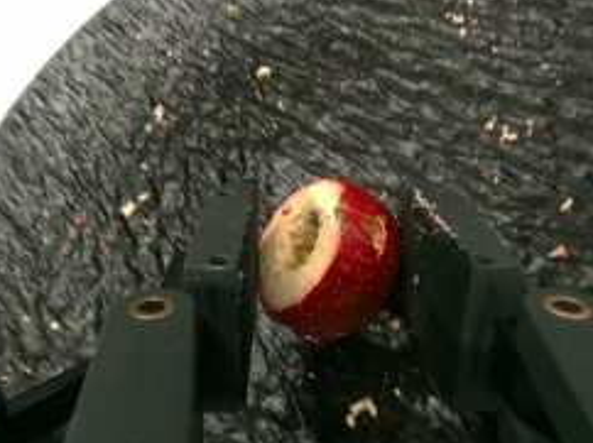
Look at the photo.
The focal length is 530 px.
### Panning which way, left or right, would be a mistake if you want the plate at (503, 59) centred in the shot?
Left

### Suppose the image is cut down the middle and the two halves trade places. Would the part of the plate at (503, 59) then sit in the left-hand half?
Yes

